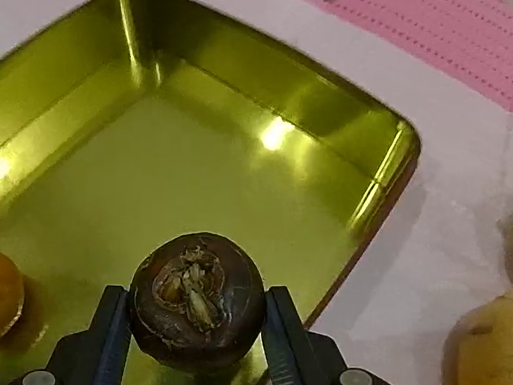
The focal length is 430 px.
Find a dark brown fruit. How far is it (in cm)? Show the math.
Position in the image: (198, 290)
Edges: (197, 233), (197, 372)
Apparent size = 372 − 233 = 139 px
Actual size ≈ 3.7 cm
Depth = focal length × actual size / apparent size = 430 × 3.7 / 139 = 11.4 cm
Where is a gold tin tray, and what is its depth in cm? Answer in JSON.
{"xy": [148, 119], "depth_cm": 22.5}
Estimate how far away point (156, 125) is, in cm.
22.3
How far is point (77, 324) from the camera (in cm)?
17.2
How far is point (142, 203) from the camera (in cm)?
20.1
